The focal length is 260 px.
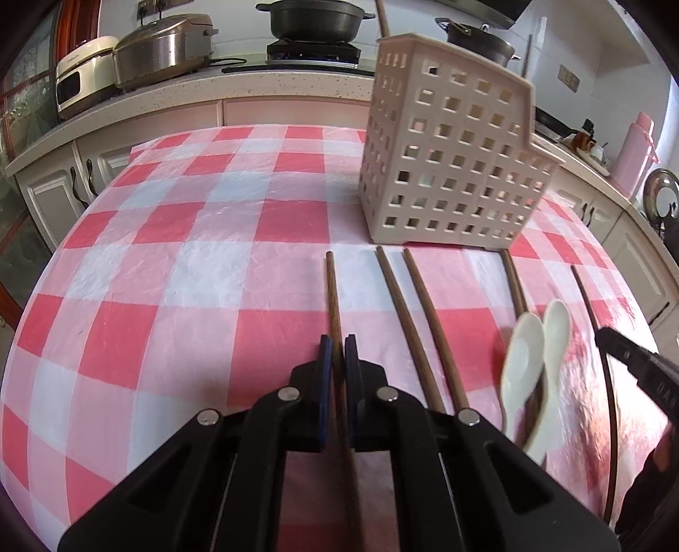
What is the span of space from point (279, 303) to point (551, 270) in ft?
0.906

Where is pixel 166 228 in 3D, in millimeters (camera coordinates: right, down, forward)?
(-146, -43, 186)

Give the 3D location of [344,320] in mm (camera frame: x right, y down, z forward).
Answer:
(4, 24, 151)

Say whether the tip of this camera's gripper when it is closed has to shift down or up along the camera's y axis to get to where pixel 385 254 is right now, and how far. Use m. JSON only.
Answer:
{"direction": "up", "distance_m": 0.053}

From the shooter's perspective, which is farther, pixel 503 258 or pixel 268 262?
pixel 503 258

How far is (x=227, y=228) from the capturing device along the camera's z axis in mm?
192

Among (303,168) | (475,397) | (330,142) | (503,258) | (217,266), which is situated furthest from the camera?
(330,142)

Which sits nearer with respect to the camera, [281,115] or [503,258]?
[503,258]

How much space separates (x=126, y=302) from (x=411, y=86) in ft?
0.721

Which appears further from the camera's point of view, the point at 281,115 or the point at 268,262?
the point at 281,115

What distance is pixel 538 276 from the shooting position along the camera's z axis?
204mm

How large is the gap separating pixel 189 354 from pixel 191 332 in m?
0.014

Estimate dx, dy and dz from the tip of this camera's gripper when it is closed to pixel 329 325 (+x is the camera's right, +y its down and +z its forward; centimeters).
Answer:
(-0.5, -0.8, 1.7)

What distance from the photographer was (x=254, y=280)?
0.162 metres

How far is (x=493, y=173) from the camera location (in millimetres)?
152

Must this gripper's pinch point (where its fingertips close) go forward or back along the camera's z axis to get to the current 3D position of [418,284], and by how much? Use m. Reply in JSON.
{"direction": "forward", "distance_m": 0.042}

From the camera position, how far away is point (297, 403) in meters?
0.072

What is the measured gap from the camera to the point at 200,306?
14.3 centimetres

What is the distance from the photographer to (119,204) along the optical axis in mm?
206

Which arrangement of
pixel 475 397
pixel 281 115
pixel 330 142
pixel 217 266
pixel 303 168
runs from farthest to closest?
pixel 281 115 → pixel 330 142 → pixel 303 168 → pixel 217 266 → pixel 475 397

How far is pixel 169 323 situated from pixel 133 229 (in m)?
0.122

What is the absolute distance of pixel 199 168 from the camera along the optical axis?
0.853 feet

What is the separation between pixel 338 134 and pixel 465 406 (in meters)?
0.392

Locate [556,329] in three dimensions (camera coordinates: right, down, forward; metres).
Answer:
(0.163, 0.037, 0.143)

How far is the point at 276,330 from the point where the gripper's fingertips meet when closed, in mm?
37

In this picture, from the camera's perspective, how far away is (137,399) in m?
0.099

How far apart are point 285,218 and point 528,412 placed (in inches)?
9.00
